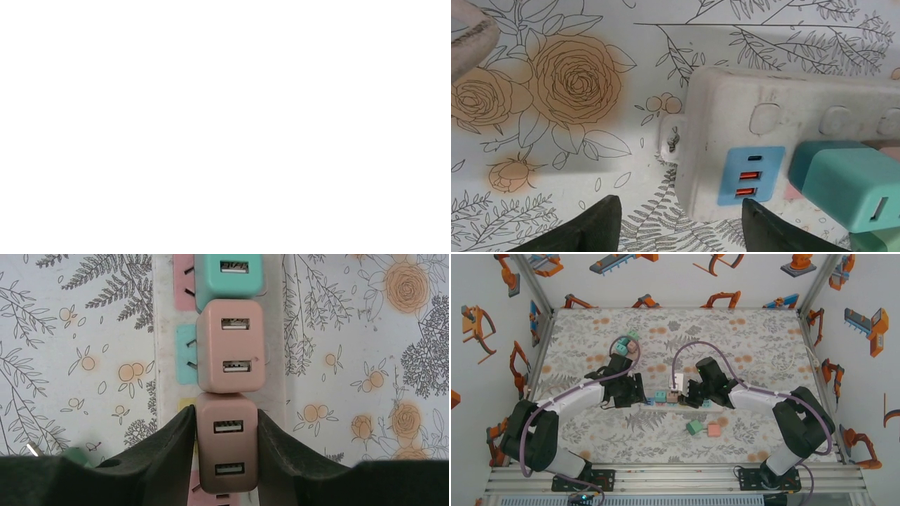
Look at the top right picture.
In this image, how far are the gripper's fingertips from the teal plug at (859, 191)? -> 78 millimetres
